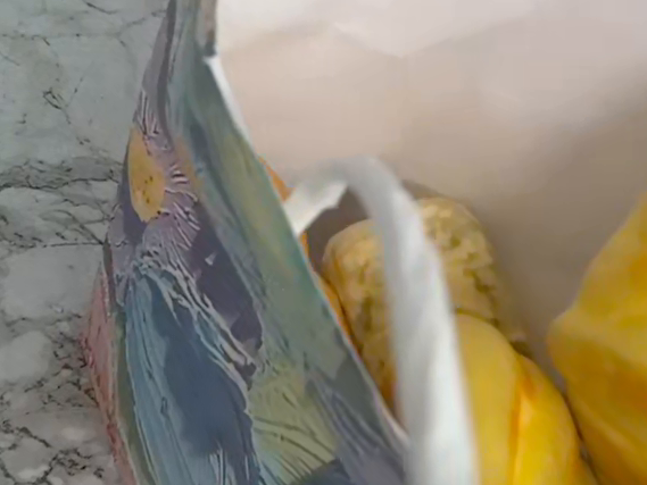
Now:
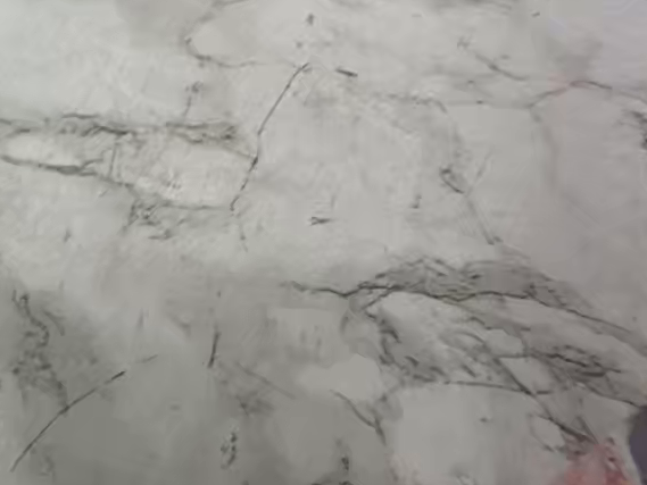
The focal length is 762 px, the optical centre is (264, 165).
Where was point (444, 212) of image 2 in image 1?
[45, 124]
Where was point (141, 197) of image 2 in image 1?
out of view
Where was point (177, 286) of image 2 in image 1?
out of view
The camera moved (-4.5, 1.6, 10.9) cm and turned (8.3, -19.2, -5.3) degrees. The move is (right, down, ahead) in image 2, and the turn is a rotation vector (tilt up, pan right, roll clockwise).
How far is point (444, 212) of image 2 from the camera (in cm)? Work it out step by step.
In image 1: (45, 124)
Lens distortion: small
Without the rotation = (45, 124) rotated by (-8.3, 19.2, 5.3) degrees = (306, 227)
Parallax in x = 306 - 444 = -138 px
Pixels from centre = 306 - 264 = 42 px
Depth = (focal length × move right - pixels from centre × move ahead) / parallax = (762 × (-4.5) - 42 × 10.9) / (-138) = (-3429 - 457.8) / (-138) = -3886.8 / (-138) = 28.2 cm
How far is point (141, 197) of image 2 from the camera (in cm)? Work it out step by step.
In image 1: out of view, so can't triangulate
Depth ≈ 26.0 cm
